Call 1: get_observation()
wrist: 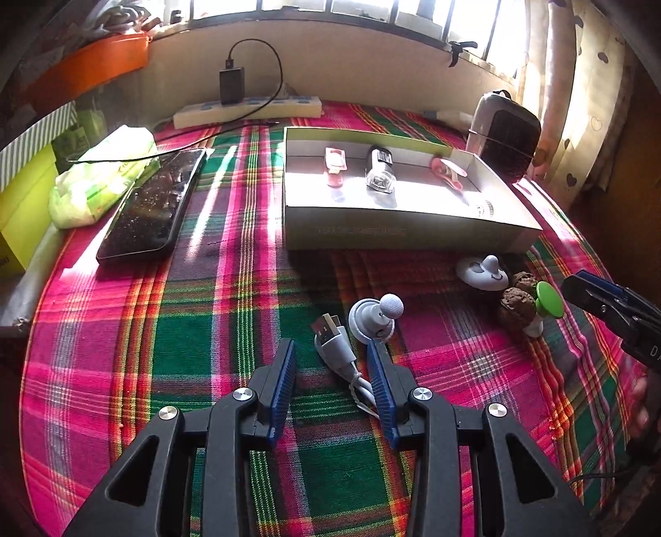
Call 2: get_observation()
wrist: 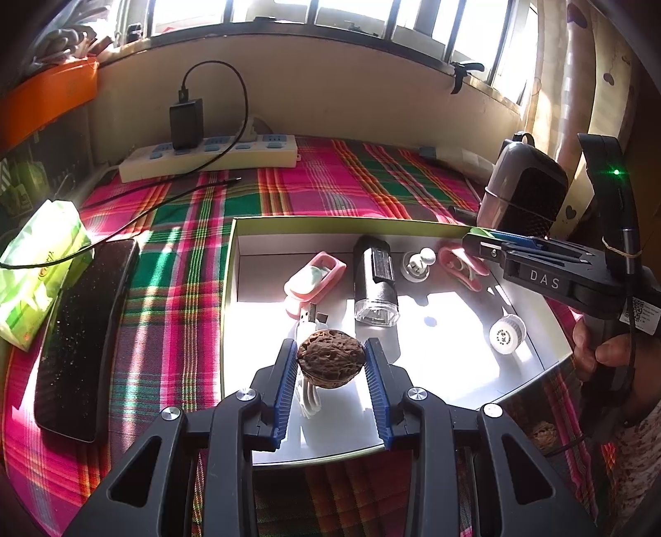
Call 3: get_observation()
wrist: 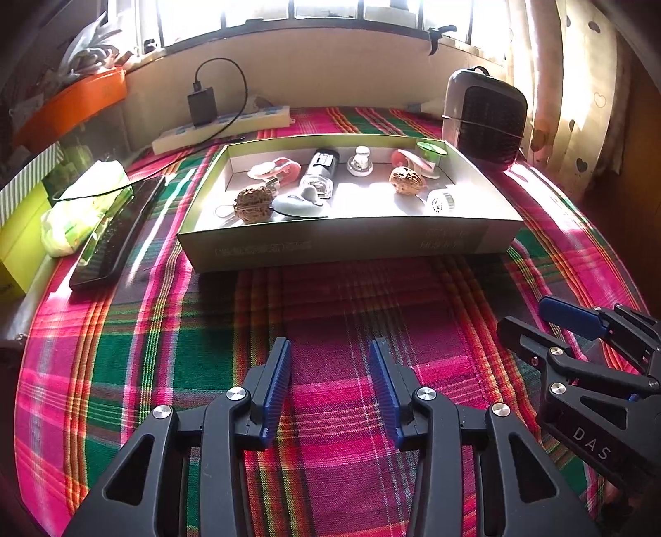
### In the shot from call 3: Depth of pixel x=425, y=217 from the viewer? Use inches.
Along the camera's viewing axis, pixel x=425, y=217 is 5.5in out.

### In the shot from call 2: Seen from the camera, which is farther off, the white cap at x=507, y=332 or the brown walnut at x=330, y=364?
Of the white cap at x=507, y=332 and the brown walnut at x=330, y=364, the one sitting further away is the white cap.

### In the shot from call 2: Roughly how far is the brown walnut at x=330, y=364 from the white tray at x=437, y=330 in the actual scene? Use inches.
A string stretched from the brown walnut at x=330, y=364 to the white tray at x=437, y=330 would measure 3.9in.

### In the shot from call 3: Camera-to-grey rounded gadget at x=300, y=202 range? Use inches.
From the lens, the grey rounded gadget at x=300, y=202 is about 6.5in away.

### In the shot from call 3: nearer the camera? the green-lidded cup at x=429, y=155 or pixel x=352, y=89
Comparing the green-lidded cup at x=429, y=155 with pixel x=352, y=89, the nearer to the camera is the green-lidded cup at x=429, y=155.

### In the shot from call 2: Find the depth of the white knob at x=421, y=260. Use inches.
From where the picture was taken, the white knob at x=421, y=260 is about 7.2in away.

